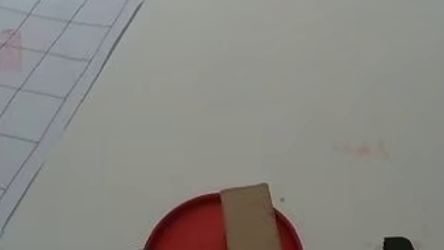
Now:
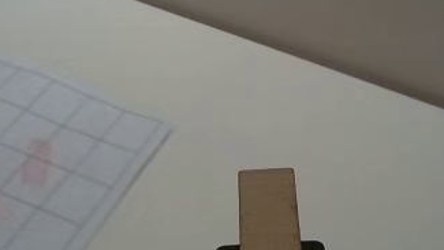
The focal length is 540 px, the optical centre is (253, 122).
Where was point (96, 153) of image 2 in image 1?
[67, 34]
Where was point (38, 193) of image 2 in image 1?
[16, 75]
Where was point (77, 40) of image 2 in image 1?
out of view
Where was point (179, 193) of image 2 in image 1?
[157, 58]
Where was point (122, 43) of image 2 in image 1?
out of view
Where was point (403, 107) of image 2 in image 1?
out of view
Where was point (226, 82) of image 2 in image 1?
out of view
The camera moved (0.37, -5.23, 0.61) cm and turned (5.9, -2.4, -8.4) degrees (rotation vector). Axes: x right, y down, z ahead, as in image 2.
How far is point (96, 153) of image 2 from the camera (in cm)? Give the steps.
In image 1: (67, 34)
Lens distortion: small
With the camera's turn undone = (67, 34) rotated by (-5.9, 2.4, 8.4) degrees = (105, 67)
Disparity in y = 67 − 153 = -86 px
Pixels from centre = 67 − 122 = -55 px
Depth = (focal length × move down − pixels from centre × move ahead) / disparity = (540 × (-5.23) − (-55) × 0.61) / (-86) = (-2824.2 − (-33.55)) / (-86) = -2790.65 / (-86) = 32.4 cm
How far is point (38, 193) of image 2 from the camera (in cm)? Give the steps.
In image 1: (16, 75)
Lens distortion: small
With the camera's turn undone = (16, 75) rotated by (-5.9, 2.4, 8.4) degrees = (49, 99)
Disparity in y = 99 − 193 = -94 px
Pixels from centre = 99 − 122 = -23 px
Depth = (focal length × move down − pixels from centre × move ahead) / disparity = (540 × (-5.23) − (-23) × 0.61) / (-94) = (-2824.2 − (-14.03)) / (-94) = -2810.17 / (-94) = 29.9 cm
